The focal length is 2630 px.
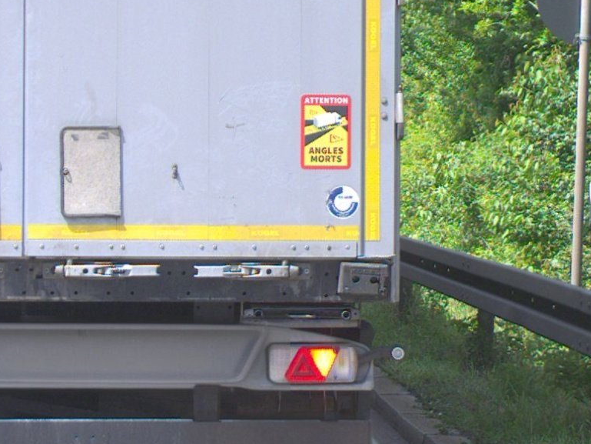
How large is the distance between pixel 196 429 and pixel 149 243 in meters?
1.34

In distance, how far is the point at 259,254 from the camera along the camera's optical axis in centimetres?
884

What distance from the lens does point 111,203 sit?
29.6 feet

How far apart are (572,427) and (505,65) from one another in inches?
954

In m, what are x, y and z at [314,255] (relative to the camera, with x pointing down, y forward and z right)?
(0.11, 8.88, 0.06)

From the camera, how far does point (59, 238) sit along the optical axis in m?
8.77

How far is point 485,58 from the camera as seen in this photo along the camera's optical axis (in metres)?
40.2

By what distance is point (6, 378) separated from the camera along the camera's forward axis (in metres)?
9.04

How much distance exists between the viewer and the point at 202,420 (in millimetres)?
9231

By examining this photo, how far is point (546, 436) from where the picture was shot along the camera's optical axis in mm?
12390

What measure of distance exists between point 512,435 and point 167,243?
171 inches

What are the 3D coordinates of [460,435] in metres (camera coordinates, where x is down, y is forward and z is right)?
(1.04, 12.95, 0.81)

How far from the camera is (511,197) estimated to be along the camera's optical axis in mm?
29833

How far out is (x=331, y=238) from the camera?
882 centimetres

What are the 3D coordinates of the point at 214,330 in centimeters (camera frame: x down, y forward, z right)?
(44, 1081, -34)
